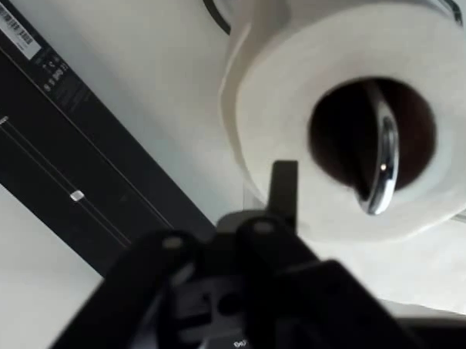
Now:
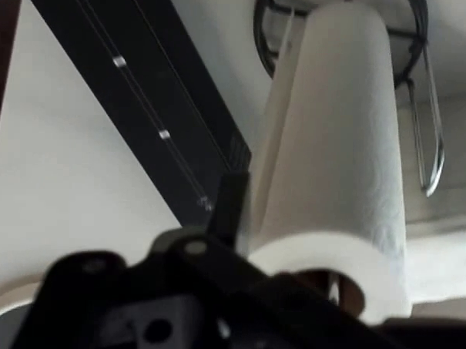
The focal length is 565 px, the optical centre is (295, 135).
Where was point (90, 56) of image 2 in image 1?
[44, 197]
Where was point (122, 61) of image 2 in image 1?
[79, 194]
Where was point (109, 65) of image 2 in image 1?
[67, 202]
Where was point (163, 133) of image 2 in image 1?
hidden
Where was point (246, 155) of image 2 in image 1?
hidden
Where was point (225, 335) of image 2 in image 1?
on the gripper
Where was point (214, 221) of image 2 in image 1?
on the gripper
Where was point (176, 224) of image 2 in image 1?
out of view
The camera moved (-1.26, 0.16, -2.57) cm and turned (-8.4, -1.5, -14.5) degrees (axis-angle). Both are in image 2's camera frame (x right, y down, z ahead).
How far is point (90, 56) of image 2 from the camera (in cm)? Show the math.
Same point in image 1: (44, 197)
Lens distortion: small
Without the rotation = (44, 197) rotated by (8.4, 1.5, 14.5) degrees = (64, 52)
Disparity in x = 64 - 90 = -26 px
Pixels from centre = 64 - 295 = -231 px
Depth = (focal length * move right - pixels from centre * move ahead) / disparity = (565 * (-1.26) - (-231) * (-2.57)) / (-26) = (-711.9 - 593.67) / (-26) = -1305.57 / (-26) = 50.2 cm
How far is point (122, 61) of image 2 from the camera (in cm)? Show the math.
Same point in image 1: (79, 194)
Lens distortion: small
Without the rotation = (79, 194) rotated by (8.4, 1.5, 14.5) degrees = (98, 58)
Disparity in x = 98 - 122 = -24 px
Pixels from centre = 98 - 295 = -197 px
Depth = (focal length * move right - pixels from centre * move ahead) / disparity = (565 * (-1.26) - (-197) * (-2.57)) / (-24) = (-711.9 - 506.29) / (-24) = -1218.19 / (-24) = 50.8 cm
